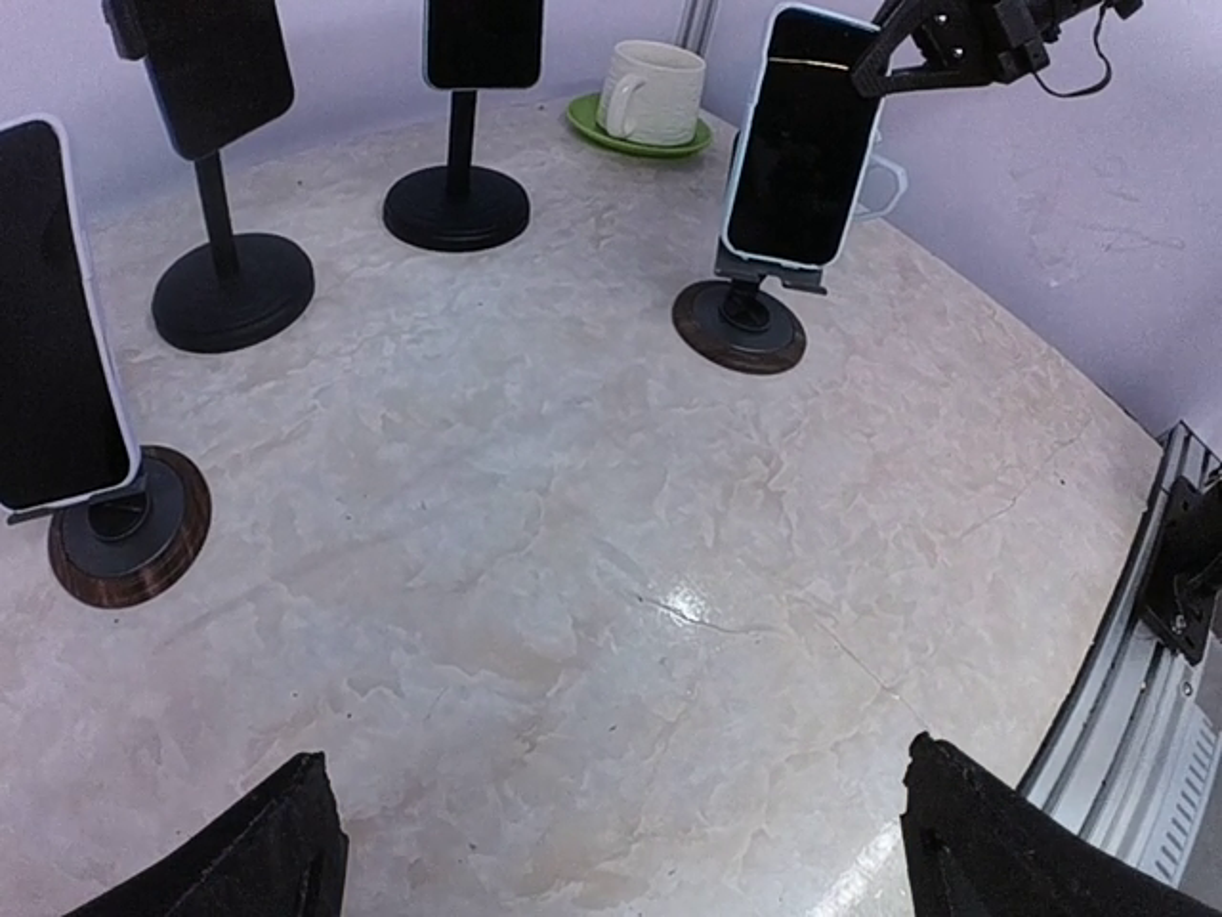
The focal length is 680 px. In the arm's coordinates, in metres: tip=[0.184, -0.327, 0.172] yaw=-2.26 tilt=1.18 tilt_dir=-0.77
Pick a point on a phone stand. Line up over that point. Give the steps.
Phone stand: pixel (728, 319)
Where the gripper would land: (538, 883)
Offset right in the image ≈ 0.106 m
Offset up in the image ≈ 0.329 m
Image right, in the arm's axes = (cos(yaw), sin(yaw)) = (cos(-2.26), sin(-2.26)) = (-0.636, -0.772)
Image up, in the arm's axes = (-sin(yaw), cos(yaw)) = (0.772, -0.636)
Move = offset right * image right + offset up * image up = 0.106 * (-0.636, -0.772) + 0.329 * (0.772, -0.636) = (0.187, -0.291) m
Goal = tip + move = (0.184, -0.327) + (0.187, -0.291) = (0.371, -0.618) m
Distance to move = sqrt(0.187^2 + (-0.291)^2) = 0.346 m
Lined up already (within 0.02 m)? 0.346 >= 0.02, so no
